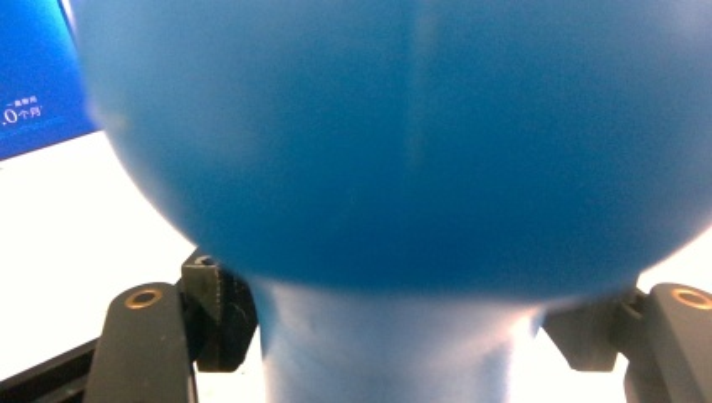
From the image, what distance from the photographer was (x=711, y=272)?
18.9 centimetres

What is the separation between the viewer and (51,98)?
28.1cm

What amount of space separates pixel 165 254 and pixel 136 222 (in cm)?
3.9

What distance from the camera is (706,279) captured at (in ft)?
0.611

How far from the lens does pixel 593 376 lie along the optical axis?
14.8 centimetres

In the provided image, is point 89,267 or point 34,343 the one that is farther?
point 89,267

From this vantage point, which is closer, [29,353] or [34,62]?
[29,353]

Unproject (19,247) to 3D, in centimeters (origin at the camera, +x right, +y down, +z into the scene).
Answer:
(-19.3, 2.7, 20.9)

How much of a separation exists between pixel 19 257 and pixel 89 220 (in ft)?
0.123

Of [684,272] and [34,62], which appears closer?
[684,272]

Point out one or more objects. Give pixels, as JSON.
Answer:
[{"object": "blue bottle", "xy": [395, 143]}]

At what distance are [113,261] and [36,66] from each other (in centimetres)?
18.0

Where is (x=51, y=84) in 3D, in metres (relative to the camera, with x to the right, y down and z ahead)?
(-0.233, -0.089, 0.278)

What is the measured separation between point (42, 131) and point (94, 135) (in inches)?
1.33

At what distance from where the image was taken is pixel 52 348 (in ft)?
0.528

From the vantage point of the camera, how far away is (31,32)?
0.259 meters

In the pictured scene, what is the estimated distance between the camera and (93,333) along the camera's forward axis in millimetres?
167

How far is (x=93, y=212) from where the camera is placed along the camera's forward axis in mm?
232
